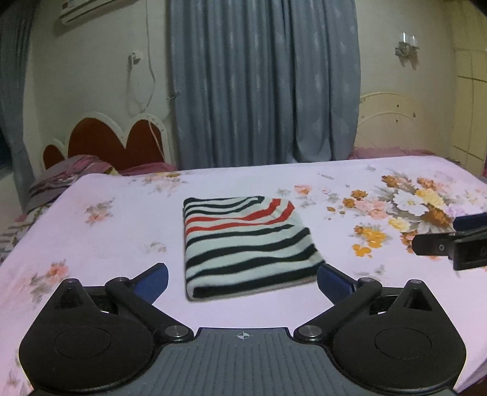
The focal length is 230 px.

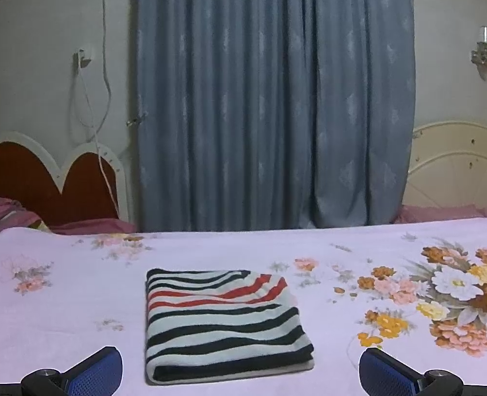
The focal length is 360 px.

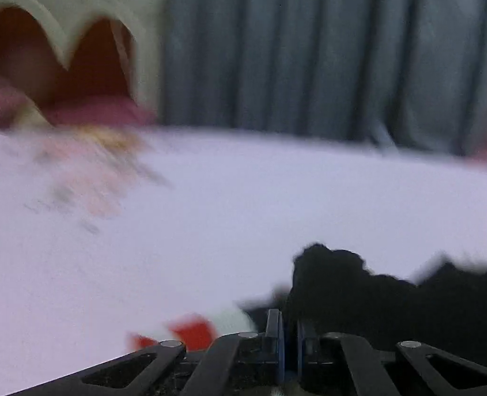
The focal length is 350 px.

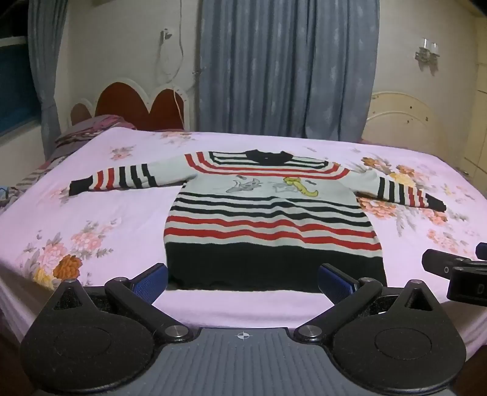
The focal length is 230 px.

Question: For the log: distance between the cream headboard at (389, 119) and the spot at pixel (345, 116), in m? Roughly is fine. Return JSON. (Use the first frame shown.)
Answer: {"answer_m": 0.6}

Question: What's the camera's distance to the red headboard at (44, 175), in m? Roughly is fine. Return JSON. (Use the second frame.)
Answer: {"answer_m": 1.9}

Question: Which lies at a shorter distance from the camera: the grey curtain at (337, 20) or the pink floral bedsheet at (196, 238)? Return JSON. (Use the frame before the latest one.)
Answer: {"answer": "pink floral bedsheet"}

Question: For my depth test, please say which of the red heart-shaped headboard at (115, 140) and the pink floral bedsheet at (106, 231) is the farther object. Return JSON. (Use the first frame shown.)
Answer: {"answer": "red heart-shaped headboard"}

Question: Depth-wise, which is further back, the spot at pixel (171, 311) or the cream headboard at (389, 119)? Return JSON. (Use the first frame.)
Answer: {"answer": "cream headboard at (389, 119)"}

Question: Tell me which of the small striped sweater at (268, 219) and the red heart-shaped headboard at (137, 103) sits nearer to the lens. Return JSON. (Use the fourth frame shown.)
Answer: {"answer": "small striped sweater"}

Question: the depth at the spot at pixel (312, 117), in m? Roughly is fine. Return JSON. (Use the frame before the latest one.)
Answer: {"answer_m": 1.4}

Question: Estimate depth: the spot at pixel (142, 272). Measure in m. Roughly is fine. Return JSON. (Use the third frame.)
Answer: {"answer_m": 0.2}

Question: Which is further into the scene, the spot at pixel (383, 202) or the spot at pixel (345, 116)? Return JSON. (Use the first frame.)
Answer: {"answer": "spot at pixel (345, 116)"}

